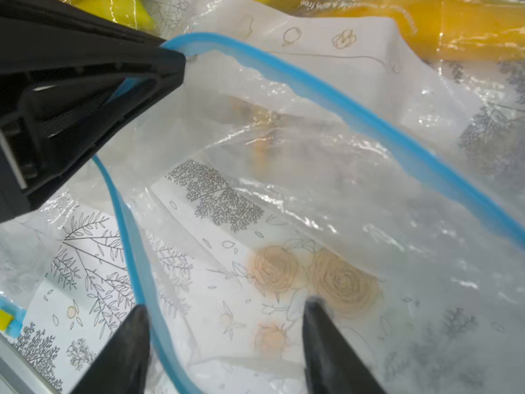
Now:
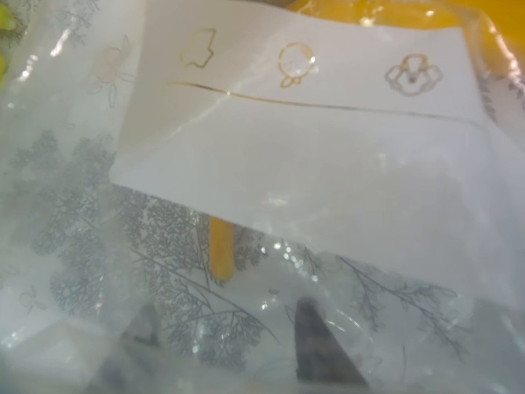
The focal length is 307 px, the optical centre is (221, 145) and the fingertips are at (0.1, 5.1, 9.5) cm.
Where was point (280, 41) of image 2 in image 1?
[285, 26]
